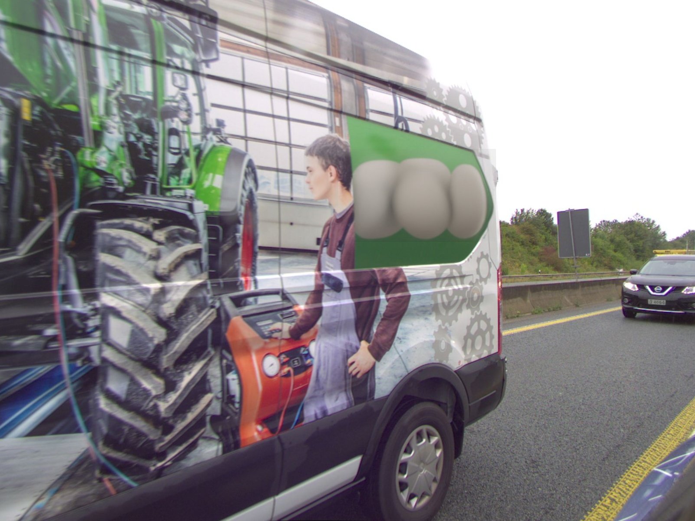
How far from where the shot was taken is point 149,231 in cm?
129

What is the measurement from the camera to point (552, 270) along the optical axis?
6295 cm

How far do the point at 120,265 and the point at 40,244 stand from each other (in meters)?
0.24

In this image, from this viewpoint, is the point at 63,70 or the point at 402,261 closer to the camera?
the point at 63,70

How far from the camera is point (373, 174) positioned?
217 centimetres

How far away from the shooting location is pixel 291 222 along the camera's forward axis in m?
1.62

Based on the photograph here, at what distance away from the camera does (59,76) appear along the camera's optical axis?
1213mm

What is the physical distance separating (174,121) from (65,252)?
517 millimetres

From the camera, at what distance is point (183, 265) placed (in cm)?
150

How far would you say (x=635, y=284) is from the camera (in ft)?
38.7

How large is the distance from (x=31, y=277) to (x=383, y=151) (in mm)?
1494

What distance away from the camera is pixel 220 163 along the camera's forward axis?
4.68ft

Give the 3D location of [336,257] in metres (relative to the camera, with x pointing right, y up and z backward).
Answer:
(-0.05, 0.01, -1.72)

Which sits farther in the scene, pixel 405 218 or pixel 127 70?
pixel 405 218

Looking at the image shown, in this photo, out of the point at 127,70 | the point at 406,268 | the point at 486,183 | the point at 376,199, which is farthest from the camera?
the point at 486,183

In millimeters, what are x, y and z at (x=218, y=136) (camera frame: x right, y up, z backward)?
(-488, 449, -1590)

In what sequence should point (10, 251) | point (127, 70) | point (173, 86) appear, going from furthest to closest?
point (173, 86) > point (127, 70) > point (10, 251)

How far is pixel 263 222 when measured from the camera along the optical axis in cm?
154

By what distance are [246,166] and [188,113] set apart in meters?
0.31

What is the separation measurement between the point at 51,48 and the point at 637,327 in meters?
11.5

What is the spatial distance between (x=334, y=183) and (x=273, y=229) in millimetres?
567

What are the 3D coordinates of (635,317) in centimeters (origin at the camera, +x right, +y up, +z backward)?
(739, -140, -1161)

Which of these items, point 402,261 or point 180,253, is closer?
point 180,253
